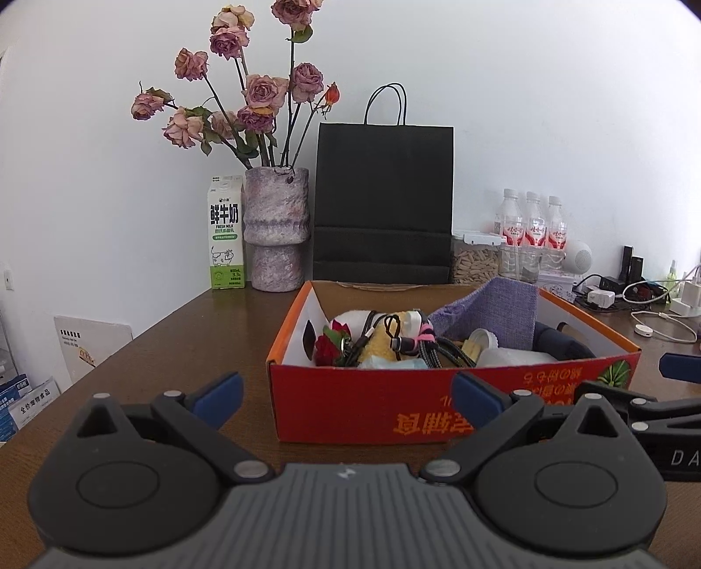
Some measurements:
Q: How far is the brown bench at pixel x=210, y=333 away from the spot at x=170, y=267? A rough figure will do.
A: 44 cm
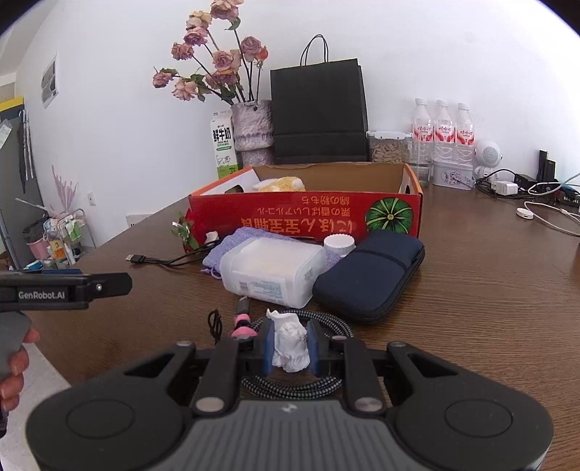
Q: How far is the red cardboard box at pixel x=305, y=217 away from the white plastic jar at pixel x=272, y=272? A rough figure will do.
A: 13 cm
